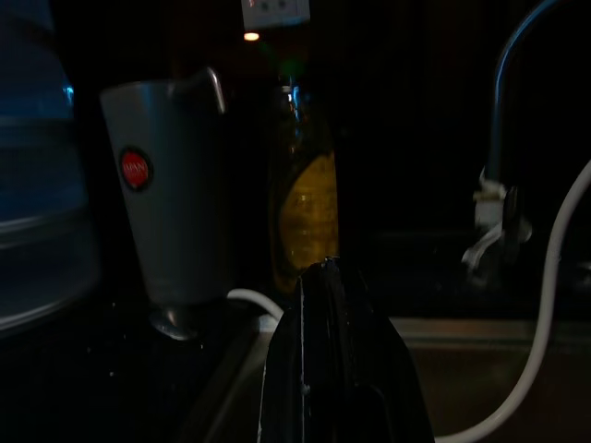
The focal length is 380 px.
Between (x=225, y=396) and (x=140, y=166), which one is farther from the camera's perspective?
(x=140, y=166)

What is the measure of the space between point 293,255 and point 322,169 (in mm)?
107

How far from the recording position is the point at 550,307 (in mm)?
342

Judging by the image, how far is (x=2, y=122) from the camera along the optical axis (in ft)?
1.177

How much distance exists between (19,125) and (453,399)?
510 mm

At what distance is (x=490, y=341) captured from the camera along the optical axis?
36.3cm

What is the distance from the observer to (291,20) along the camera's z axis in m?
0.435

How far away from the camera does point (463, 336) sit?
37.1 centimetres

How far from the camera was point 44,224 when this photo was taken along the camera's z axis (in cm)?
39.1

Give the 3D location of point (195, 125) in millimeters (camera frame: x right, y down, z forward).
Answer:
(-103, -89, 380)

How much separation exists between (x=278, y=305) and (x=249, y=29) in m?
0.323

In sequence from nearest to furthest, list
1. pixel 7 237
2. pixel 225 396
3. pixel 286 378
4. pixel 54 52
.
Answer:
pixel 286 378 < pixel 225 396 < pixel 7 237 < pixel 54 52

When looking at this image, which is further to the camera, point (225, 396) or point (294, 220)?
point (294, 220)

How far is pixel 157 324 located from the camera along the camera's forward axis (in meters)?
0.374

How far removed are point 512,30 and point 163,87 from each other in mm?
327

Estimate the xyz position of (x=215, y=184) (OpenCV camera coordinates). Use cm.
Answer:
(-8.8, -3.1, 40.6)

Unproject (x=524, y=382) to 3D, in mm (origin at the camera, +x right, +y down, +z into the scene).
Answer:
(209, 156, 340)

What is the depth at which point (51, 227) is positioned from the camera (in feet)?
1.301

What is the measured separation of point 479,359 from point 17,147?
0.501 meters

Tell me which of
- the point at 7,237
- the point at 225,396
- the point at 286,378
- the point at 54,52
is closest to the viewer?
the point at 286,378

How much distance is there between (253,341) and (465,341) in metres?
0.214

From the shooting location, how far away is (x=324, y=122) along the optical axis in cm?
39.9

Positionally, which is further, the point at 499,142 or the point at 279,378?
the point at 499,142
